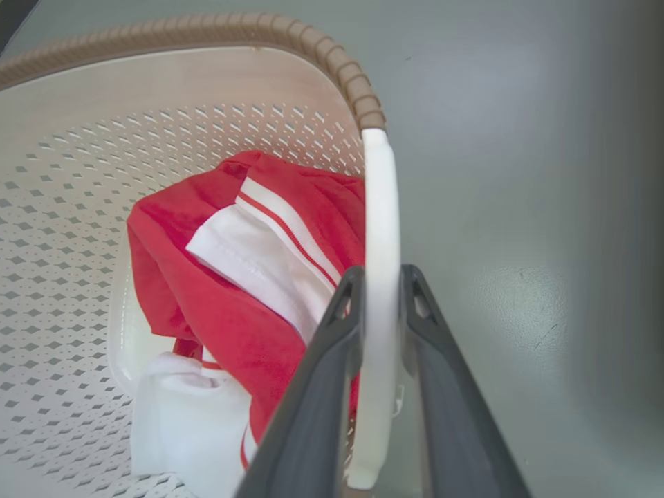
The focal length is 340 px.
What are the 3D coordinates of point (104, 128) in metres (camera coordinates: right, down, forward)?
(-0.155, -0.082, 0.243)

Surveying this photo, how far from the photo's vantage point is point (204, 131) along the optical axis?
0.235m

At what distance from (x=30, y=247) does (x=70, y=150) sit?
8.3 cm

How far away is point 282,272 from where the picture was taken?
193mm

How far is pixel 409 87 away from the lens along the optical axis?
0.271 metres

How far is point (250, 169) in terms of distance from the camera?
215 millimetres

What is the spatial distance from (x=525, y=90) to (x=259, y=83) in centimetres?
20.0

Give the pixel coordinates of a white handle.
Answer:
[382,201]

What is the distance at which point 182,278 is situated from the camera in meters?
0.181

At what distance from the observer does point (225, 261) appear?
0.631 feet

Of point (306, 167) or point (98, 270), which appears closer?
point (306, 167)

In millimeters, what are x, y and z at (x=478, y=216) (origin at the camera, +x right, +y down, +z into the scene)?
(111, -25, 246)

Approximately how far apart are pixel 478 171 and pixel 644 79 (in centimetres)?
14.0

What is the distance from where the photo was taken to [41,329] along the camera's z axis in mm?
277

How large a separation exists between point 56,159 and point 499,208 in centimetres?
32.5

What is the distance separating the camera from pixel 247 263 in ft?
0.634

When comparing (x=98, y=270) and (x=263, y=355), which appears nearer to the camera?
(x=263, y=355)

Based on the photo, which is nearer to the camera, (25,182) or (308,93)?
(308,93)
